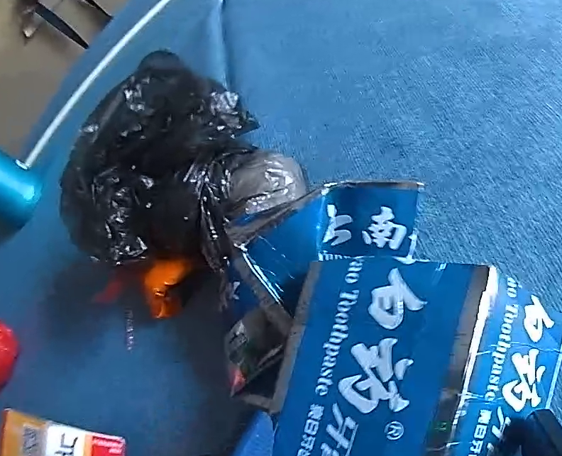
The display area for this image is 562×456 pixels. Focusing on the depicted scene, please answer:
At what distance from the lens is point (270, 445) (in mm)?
108

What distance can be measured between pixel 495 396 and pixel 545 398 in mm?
21

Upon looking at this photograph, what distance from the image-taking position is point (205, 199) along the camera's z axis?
0.577ft

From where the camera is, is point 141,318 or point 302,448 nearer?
point 302,448

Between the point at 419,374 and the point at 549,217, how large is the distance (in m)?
0.08

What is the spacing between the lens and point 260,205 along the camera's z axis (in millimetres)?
169

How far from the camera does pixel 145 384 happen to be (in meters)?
0.21

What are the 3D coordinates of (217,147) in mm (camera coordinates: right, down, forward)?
(-27, -34, 181)

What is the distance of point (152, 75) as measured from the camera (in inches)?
6.53

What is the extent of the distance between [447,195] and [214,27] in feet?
0.90

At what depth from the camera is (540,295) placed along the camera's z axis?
0.413 ft

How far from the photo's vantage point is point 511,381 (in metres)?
0.09

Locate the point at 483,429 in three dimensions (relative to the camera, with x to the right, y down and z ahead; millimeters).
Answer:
(48, 49, 90)

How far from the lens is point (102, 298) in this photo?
262 mm

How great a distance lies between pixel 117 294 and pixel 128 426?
3.14 inches

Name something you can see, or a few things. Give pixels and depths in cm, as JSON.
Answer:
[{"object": "torn blue toothpaste box", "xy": [387, 400], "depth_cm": 10.1}]

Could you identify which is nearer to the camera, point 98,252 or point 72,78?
point 98,252

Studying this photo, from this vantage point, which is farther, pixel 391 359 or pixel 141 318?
pixel 141 318
